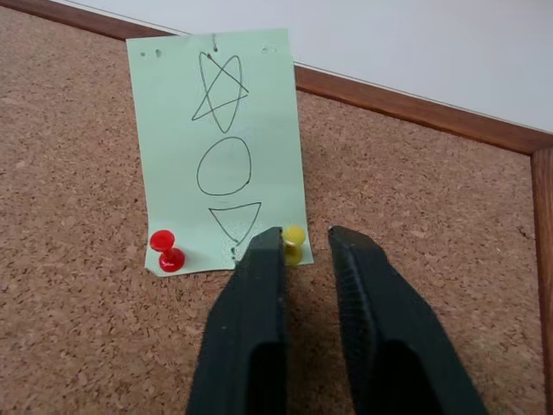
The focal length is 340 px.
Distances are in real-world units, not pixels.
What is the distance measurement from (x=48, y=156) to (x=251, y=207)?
3.22 inches

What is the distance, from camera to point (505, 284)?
0.328 ft

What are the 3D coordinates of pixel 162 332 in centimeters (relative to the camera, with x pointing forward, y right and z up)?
(8.7, -2.8, -3.2)

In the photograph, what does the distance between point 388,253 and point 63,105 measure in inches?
5.79

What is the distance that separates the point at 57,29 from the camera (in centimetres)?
19.5

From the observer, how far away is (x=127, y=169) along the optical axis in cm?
12.5

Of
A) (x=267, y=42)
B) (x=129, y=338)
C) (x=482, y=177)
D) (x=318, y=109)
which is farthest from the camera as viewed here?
(x=318, y=109)

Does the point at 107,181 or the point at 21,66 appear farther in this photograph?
the point at 21,66

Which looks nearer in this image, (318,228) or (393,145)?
(318,228)

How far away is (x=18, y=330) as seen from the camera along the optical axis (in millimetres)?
86

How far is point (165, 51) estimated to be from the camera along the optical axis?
10.5cm

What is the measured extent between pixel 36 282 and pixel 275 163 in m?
0.077

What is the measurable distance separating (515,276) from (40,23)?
26.6 cm

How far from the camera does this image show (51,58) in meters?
0.174

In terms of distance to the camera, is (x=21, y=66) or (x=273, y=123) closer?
(x=273, y=123)

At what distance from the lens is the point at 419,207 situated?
0.388 ft

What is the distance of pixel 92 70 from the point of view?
167mm

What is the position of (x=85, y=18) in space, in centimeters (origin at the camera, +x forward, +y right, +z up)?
(20.0, -11.1, 11.4)

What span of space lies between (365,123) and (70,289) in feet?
0.416

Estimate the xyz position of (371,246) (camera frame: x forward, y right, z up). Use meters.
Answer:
(0.083, 0.024, -0.009)

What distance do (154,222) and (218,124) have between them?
3.7 cm

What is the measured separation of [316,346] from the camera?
86 mm

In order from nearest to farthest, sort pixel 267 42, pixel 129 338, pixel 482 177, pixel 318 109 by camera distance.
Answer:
pixel 129 338
pixel 267 42
pixel 482 177
pixel 318 109
